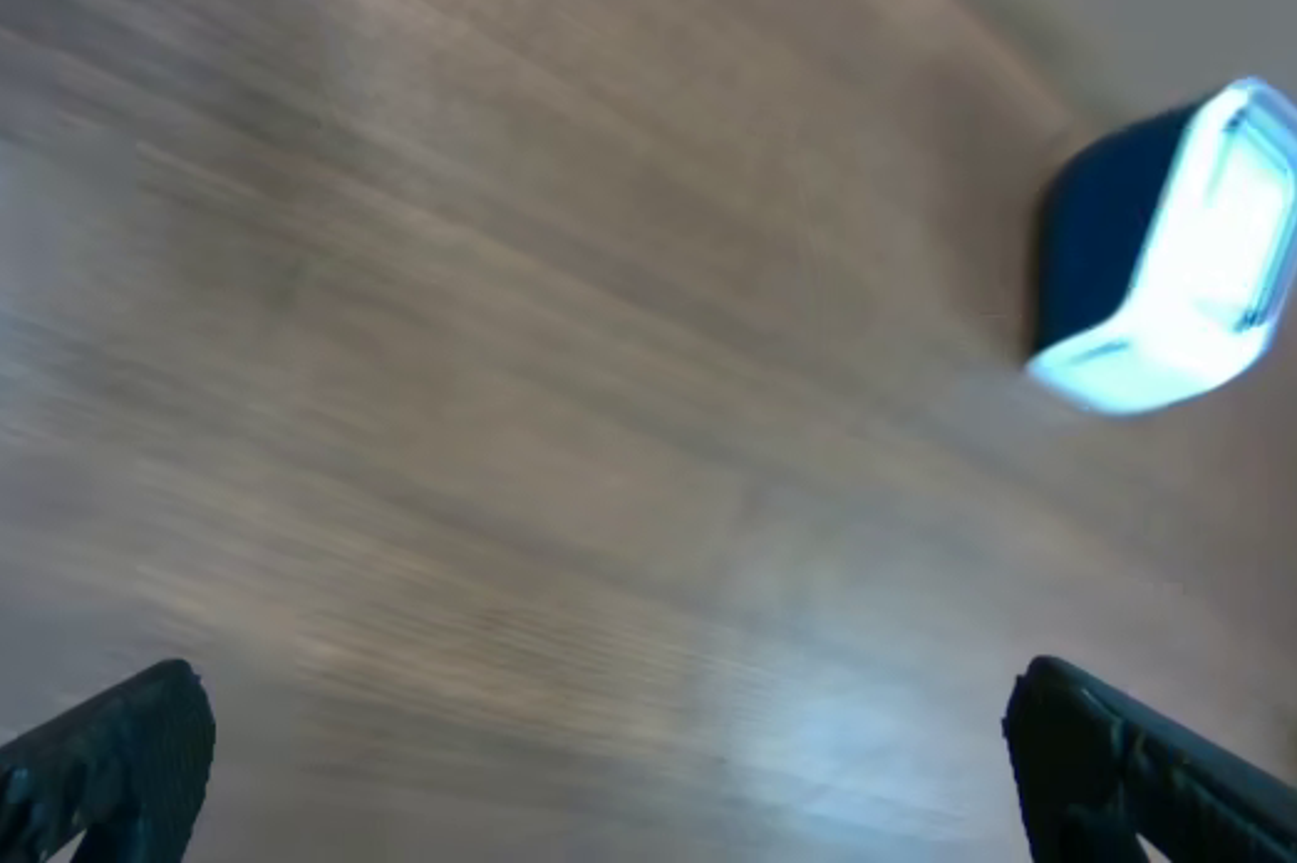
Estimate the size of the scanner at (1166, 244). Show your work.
Real span ≈ 15.2 cm
Opposite edges: (1105, 412), (1225, 87)
Apparent span = √((1225 - 1105)² + (412 - 87)²) = 346 px
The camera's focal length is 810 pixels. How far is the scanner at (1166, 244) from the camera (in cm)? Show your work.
Depth = focal length · real span / apparent span = 810 · 15.2 / 346 = 35.6 cm
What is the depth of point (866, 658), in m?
0.30
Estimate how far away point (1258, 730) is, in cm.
43.2
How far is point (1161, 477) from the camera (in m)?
0.42
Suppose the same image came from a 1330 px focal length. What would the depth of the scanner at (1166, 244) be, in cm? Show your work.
Depth = focal length · real span / apparent span = 1330 · 15.2 / 346 = 58.4 cm
